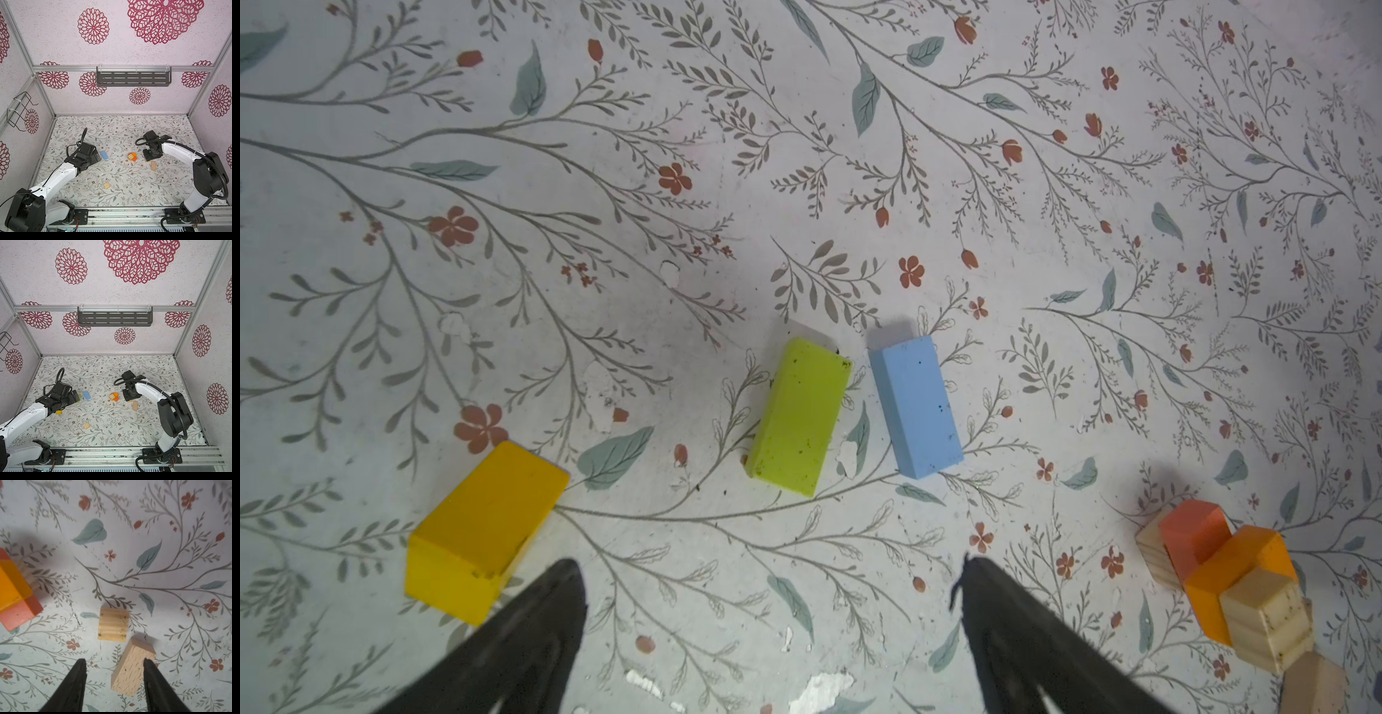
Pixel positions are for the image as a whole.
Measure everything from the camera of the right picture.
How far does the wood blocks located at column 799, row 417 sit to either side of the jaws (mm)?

right: 11 millimetres

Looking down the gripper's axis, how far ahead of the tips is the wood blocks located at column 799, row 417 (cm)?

approximately 8.5 centimetres

